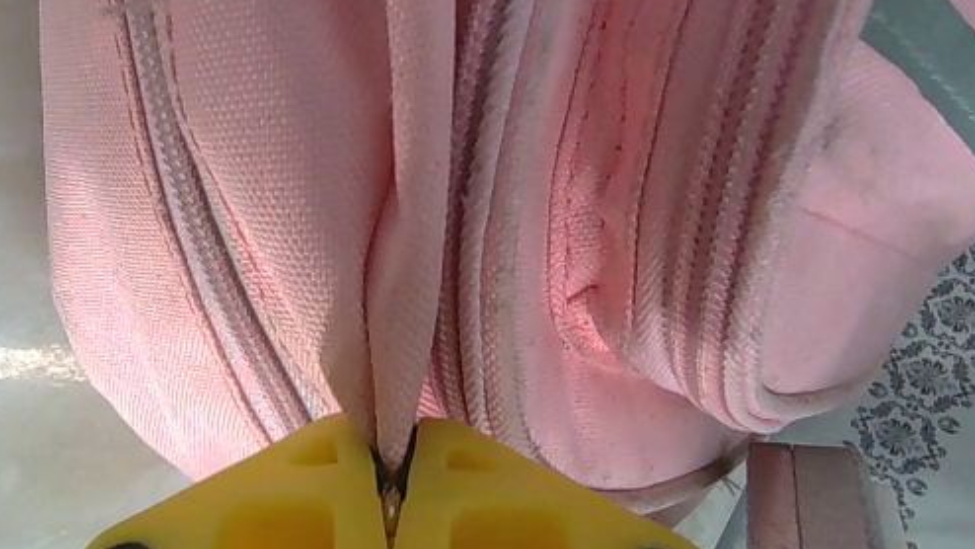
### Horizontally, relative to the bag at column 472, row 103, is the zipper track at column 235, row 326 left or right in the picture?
Left

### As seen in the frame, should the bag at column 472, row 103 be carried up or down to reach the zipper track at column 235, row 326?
Down

